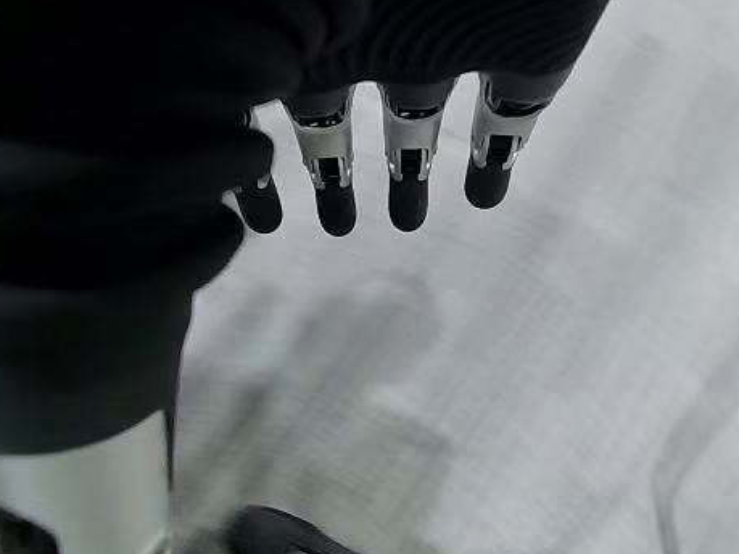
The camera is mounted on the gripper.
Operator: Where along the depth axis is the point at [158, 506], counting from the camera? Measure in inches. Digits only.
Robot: 3.4
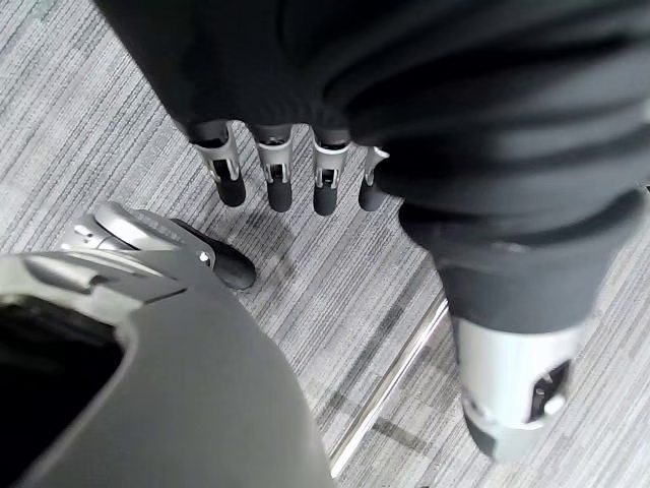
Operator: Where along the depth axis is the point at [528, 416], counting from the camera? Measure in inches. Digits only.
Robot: 3.7
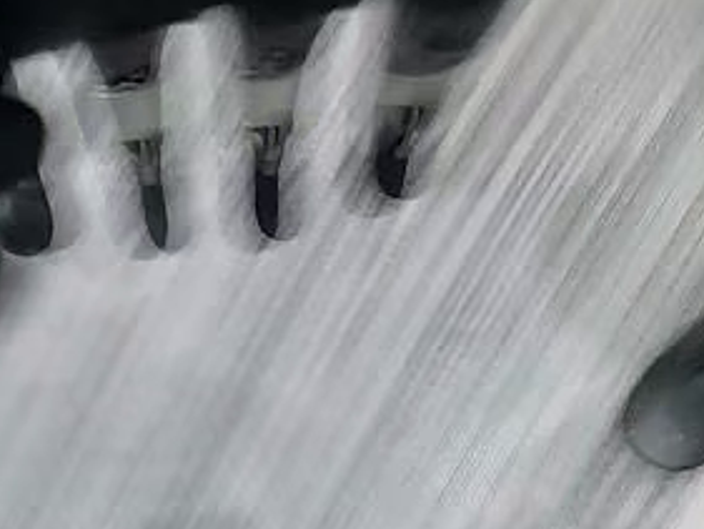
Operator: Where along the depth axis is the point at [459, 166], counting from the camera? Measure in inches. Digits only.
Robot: 25.5
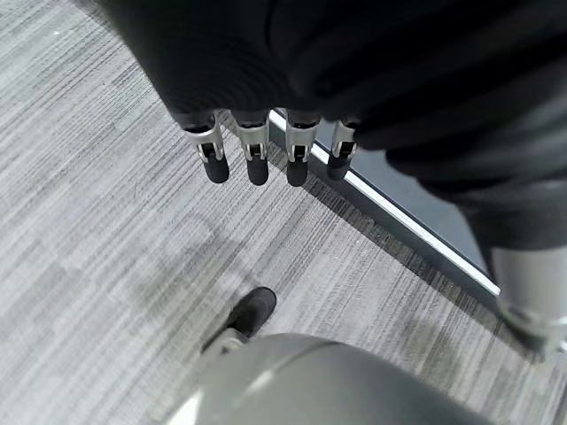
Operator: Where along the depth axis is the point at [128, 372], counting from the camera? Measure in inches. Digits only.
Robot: 20.9
